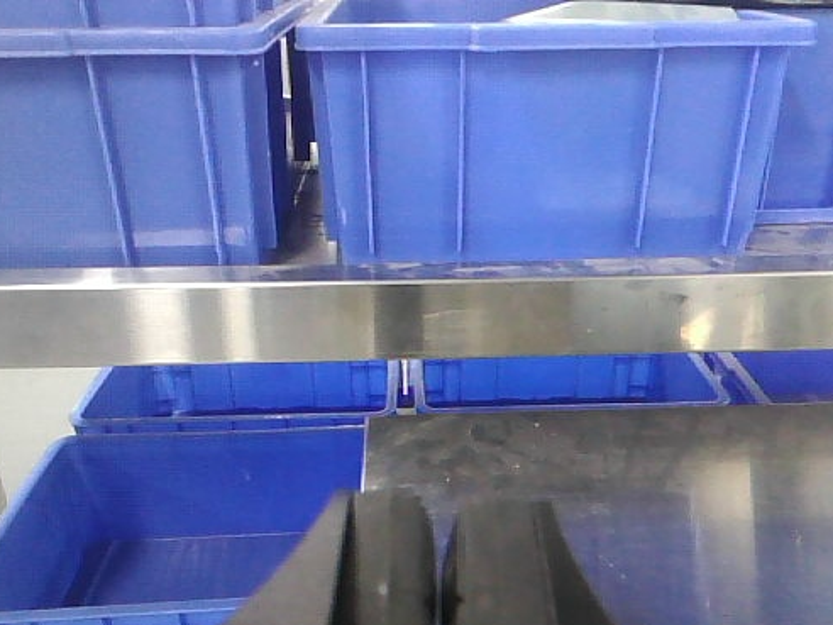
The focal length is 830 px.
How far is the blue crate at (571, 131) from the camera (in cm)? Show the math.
Actual size ~ 32.3 cm
Edges: (317, 131), (772, 131)
Size in the image = 772 - 317 = 455 px
Depth = focal length * actual size / size in the image = 830 * 32.3 / 455 = 58.9 cm
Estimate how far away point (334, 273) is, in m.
0.59
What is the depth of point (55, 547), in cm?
100.5
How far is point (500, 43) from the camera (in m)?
0.55
